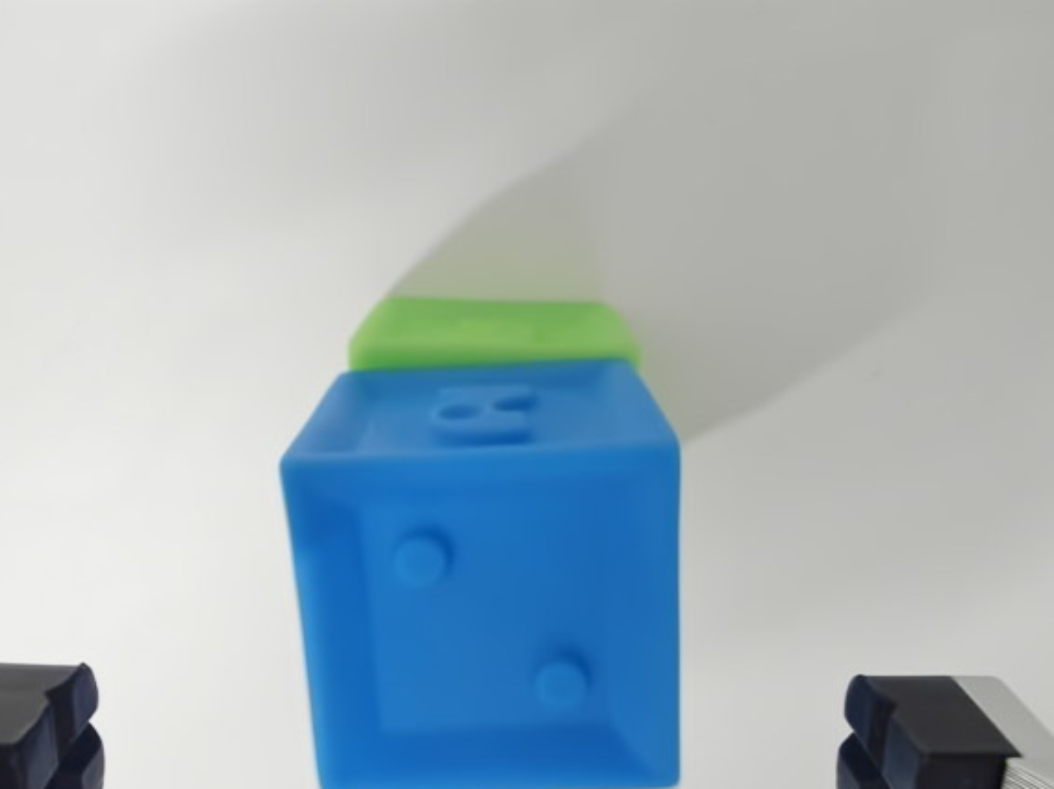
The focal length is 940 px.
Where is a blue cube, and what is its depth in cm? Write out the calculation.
Location: (482, 513)
Endpoints: (298, 584), (676, 572)
Span in the image = √((676 - 298)² + (584 - 572)²) = 378 px
Actual span ≈ 5.2 cm
Distance from the camera = focal length × actual span / span in the image = 940 × 5.2 / 378 = 12.9 cm
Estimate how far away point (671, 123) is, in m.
0.21
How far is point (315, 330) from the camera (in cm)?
22.6
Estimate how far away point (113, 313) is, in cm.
22.5
